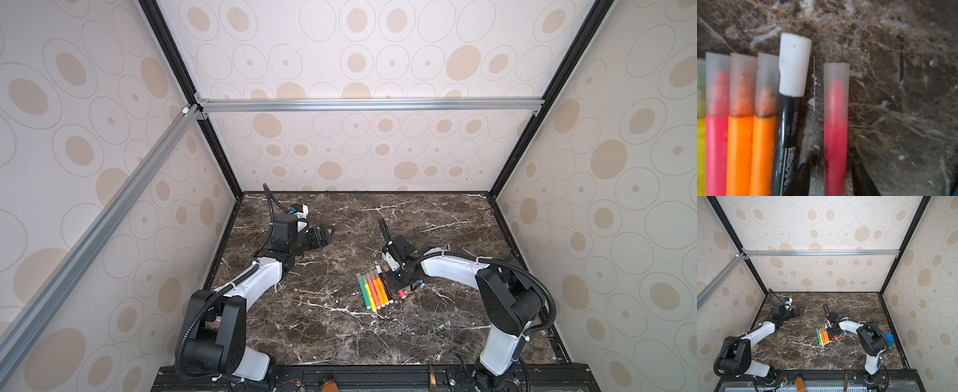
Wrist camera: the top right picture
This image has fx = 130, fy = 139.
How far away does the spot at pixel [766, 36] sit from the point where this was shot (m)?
0.084 metres
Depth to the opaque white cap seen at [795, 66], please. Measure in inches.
2.8 inches
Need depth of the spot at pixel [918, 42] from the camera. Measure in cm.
7.7 centimetres
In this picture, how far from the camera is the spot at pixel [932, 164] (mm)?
92 millimetres
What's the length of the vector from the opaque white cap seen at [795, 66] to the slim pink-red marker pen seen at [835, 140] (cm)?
4.6 centimetres
